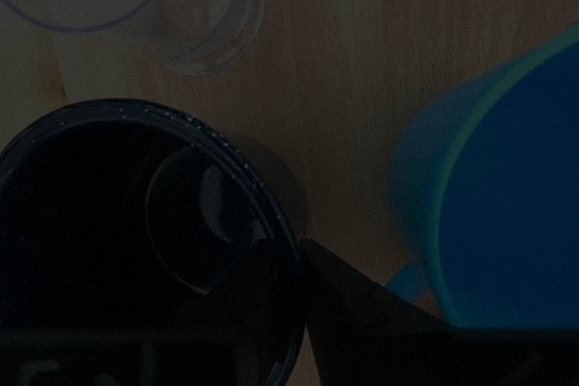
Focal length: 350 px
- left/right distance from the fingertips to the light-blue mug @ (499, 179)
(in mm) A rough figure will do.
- Probably 93 millimeters right.
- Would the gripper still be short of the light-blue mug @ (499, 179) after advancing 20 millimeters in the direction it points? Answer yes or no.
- yes
